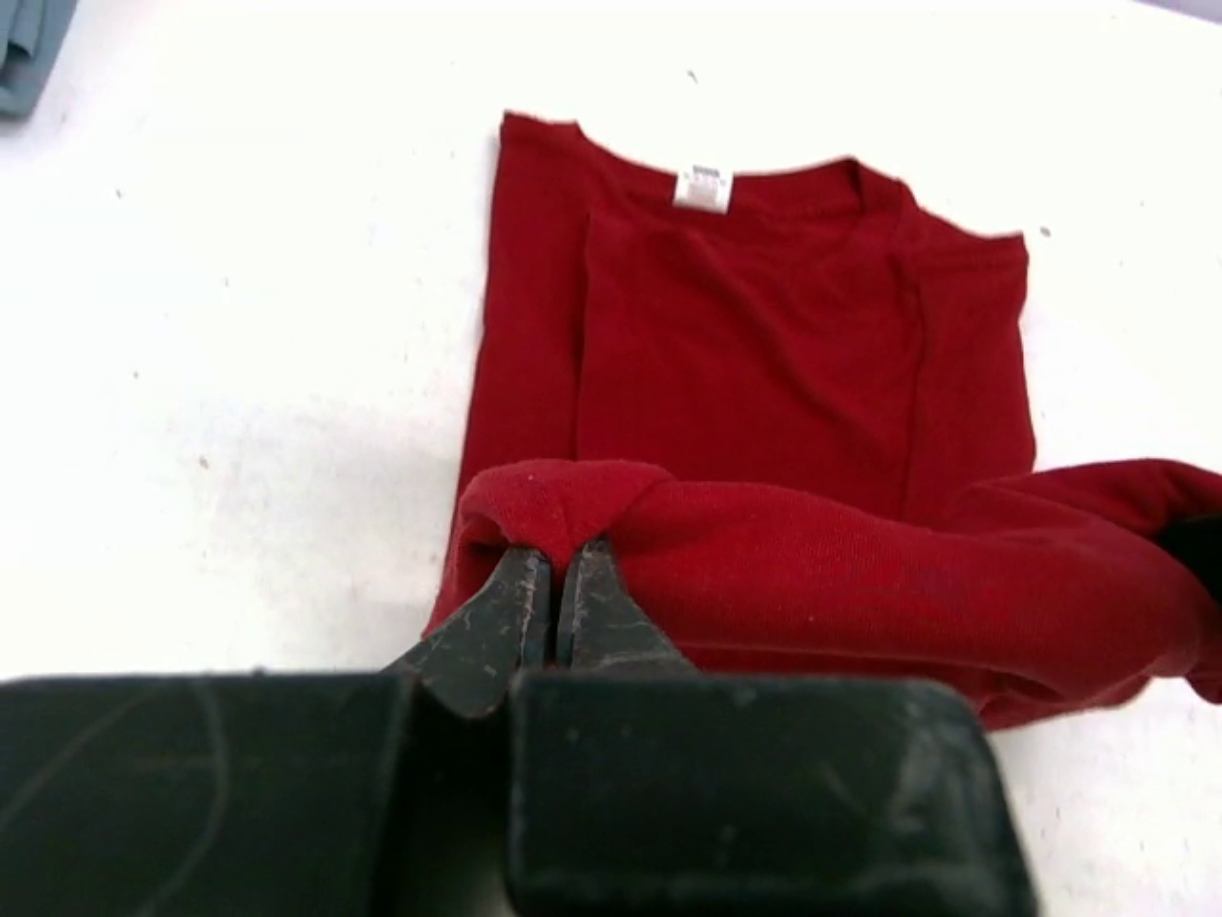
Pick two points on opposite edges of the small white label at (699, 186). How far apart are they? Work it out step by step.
Actual span ~ 2.6 cm
Endpoints: (676, 183), (730, 192)
Span in pixels = sqrt((730 - 676)**2 + (192 - 183)**2) = 55 px
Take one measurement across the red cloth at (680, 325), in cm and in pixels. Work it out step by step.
Actual span ~ 24.7 cm
Endpoints: (486, 302), (1022, 367)
Span in pixels = sqrt((1022 - 486)**2 + (367 - 302)**2) = 540 px
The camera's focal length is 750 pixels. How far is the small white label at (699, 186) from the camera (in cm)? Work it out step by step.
Depth = focal length * actual span / span in pixels = 750 * 2.6 / 55 = 35.5 cm
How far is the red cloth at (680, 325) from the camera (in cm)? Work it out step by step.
Depth = focal length * actual span / span in pixels = 750 * 24.7 / 540 = 34.3 cm
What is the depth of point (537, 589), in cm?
10.9
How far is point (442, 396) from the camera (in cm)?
30.9
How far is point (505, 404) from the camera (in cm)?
30.7
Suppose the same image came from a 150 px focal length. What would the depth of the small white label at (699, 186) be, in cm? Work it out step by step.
Depth = focal length * actual span / span in pixels = 150 * 2.6 / 55 = 7.1 cm
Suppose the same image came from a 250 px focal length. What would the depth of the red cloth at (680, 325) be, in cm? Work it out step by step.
Depth = focal length * actual span / span in pixels = 250 * 24.7 / 540 = 11.4 cm
